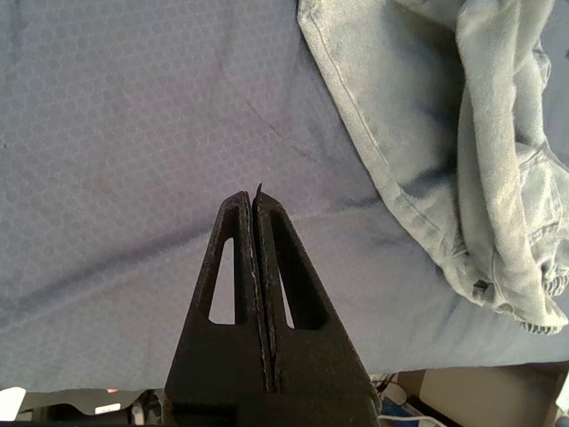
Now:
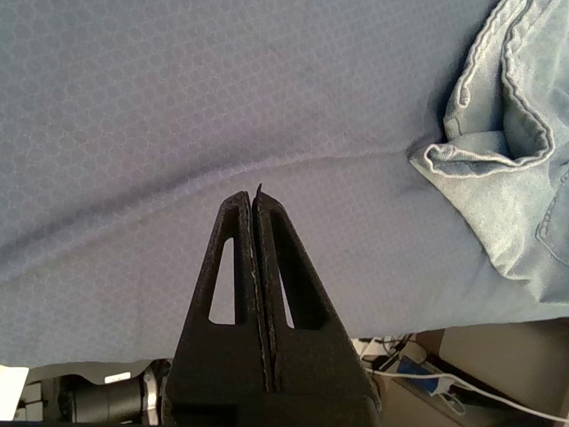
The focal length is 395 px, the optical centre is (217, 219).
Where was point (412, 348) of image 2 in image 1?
[393, 389]
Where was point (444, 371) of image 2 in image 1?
[424, 413]
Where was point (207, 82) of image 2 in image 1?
[218, 155]
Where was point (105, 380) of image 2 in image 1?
[96, 410]
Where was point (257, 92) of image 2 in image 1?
[258, 163]
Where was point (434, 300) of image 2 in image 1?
[408, 343]
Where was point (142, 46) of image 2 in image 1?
[169, 127]
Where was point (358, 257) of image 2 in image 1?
[339, 302]
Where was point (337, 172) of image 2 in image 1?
[322, 229]
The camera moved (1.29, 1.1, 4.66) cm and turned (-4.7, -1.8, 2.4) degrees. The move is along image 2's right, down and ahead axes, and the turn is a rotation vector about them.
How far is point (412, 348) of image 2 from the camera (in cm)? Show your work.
Same point in image 1: (393, 389)
Lens distortion: small
Corrected for the turn = (393, 389) rotated by (4.7, 1.8, -2.4) degrees = (409, 346)
Disparity in x = 409 - 412 = -3 px, too small to triangulate
Depth: about 145.3 cm
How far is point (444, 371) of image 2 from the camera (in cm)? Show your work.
Same point in image 1: (424, 413)
Lens distortion: small
Corrected for the turn = (424, 413) rotated by (4.7, 1.8, -2.4) degrees = (440, 368)
Disparity in x = 440 - 444 = -4 px, too small to triangulate
Depth: about 137.5 cm
